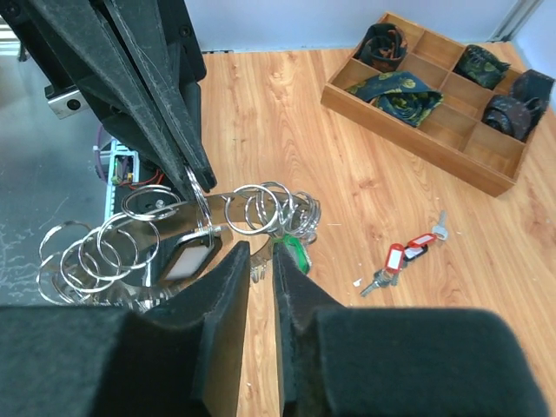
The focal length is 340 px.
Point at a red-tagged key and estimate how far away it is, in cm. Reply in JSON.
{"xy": [394, 260], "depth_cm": 49.9}
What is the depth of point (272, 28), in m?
0.709
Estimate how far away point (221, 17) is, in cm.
67.6
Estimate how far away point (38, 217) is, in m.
0.493
